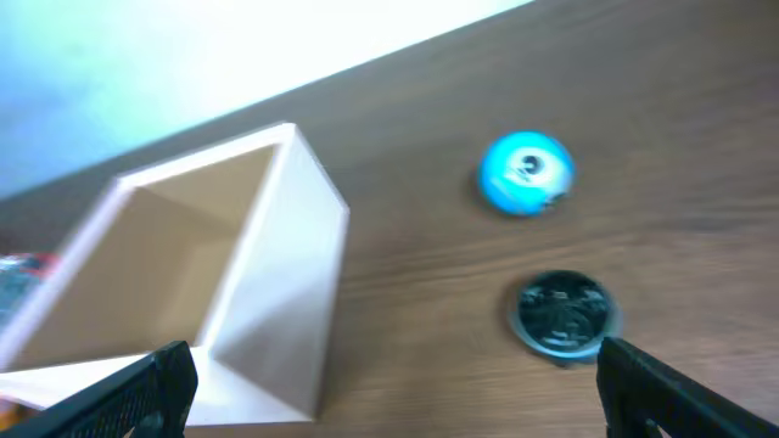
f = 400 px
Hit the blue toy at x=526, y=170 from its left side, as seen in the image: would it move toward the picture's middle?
No.

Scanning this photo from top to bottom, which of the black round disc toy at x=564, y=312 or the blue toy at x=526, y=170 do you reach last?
The black round disc toy.

